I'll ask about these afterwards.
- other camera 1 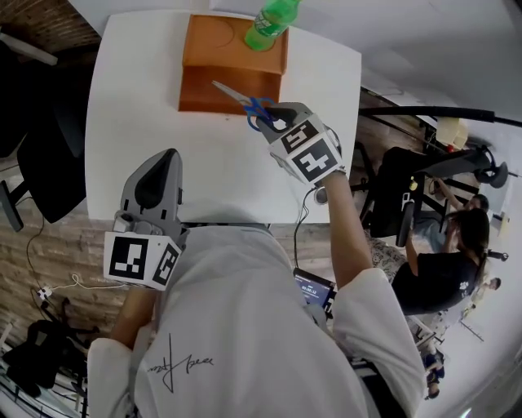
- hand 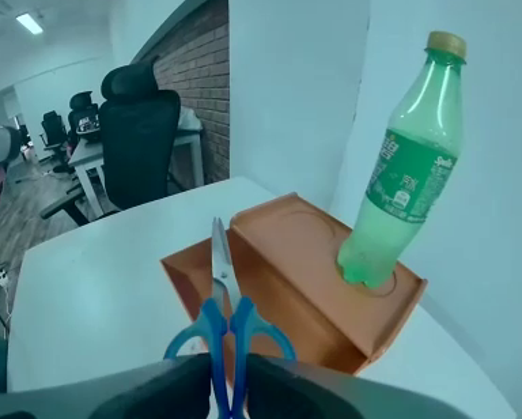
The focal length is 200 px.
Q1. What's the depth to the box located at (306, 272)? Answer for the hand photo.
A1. 22.6cm

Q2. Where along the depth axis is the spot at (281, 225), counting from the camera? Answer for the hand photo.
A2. 29.6cm

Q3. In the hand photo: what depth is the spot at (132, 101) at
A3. 73.6cm

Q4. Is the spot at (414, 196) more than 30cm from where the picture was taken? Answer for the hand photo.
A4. No

